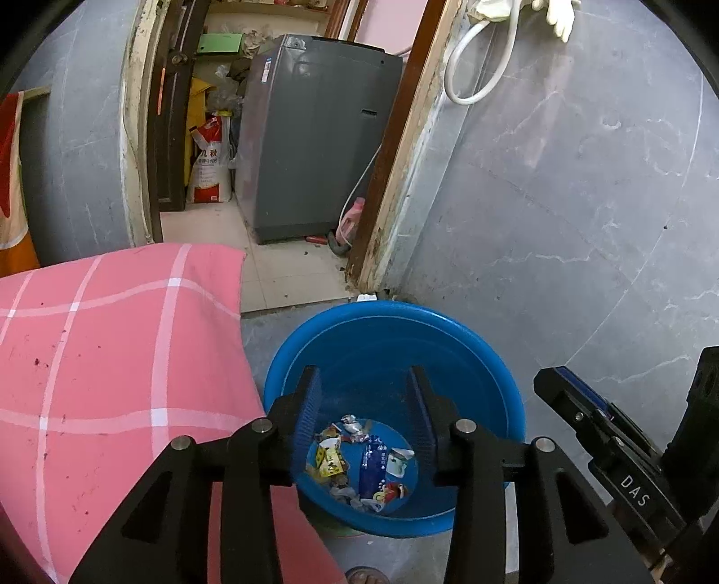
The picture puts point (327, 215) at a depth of 1.141 m.
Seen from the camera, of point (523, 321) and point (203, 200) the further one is point (203, 200).
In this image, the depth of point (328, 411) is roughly 0.440 m.
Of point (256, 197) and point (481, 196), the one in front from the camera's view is point (481, 196).
